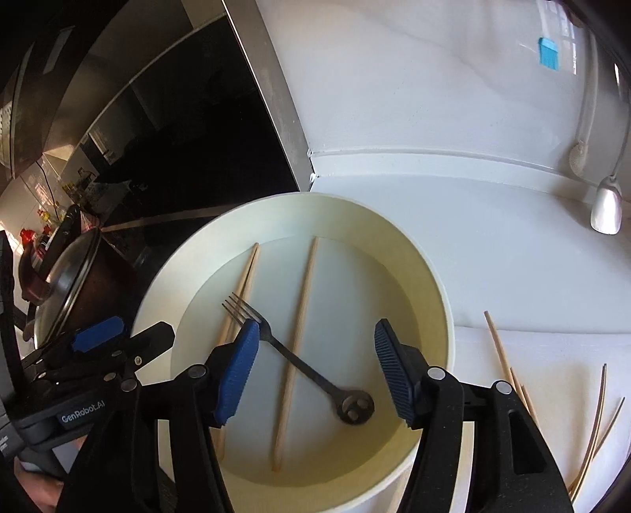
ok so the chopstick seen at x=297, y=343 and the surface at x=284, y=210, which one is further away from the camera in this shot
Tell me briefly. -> The surface at x=284, y=210 is further.
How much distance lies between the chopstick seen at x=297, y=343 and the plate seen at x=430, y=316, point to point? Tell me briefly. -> Around 11.6 centimetres.
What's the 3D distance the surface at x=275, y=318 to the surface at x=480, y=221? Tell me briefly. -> Approximately 27.8 centimetres.
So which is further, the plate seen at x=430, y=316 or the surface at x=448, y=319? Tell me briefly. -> The plate seen at x=430, y=316 is farther.
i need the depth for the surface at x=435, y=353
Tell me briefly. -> The surface at x=435, y=353 sits about 14.5 centimetres away.
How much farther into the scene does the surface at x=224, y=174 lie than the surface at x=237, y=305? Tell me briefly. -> The surface at x=224, y=174 is farther by 9.3 centimetres.
